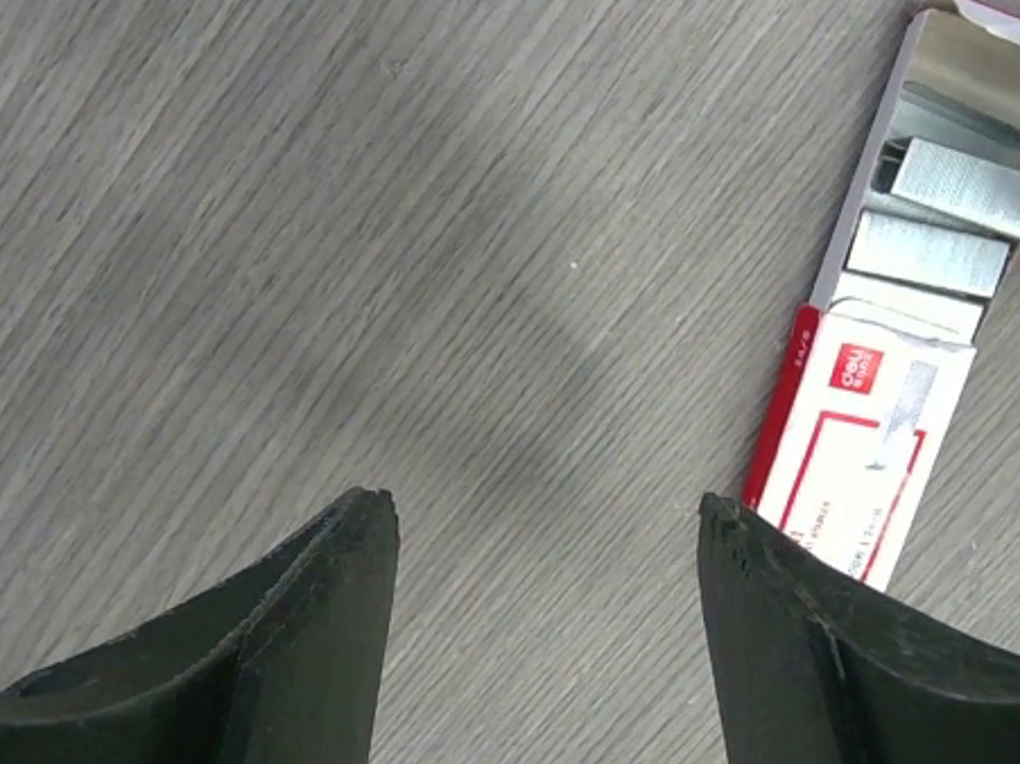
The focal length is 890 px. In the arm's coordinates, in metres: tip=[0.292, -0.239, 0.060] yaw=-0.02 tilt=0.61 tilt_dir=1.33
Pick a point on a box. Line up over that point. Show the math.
Box: pixel (984, 96)
Spot straight below the gripper: (514, 427)
Gap right in the image: about 0.097 m
Gap up in the image: about 0.068 m
Image right, in the arm's axes = (cos(yaw), sin(yaw)) = (cos(-0.02), sin(-0.02)) = (1.000, -0.020)
Image up, in the arm's axes = (-sin(yaw), cos(yaw)) = (0.020, 1.000)
Move = gap right * image right + gap up * image up = 0.097 * (1.000, -0.020) + 0.068 * (0.020, 1.000) = (0.098, 0.066) m
Target = tip + move = (0.292, -0.239) + (0.098, 0.066) = (0.390, -0.173) m
Length of the move = sqrt(0.098^2 + 0.066^2) = 0.118 m
Lined up to begin with (within 0.02 m)? 0.118 >= 0.02, so no
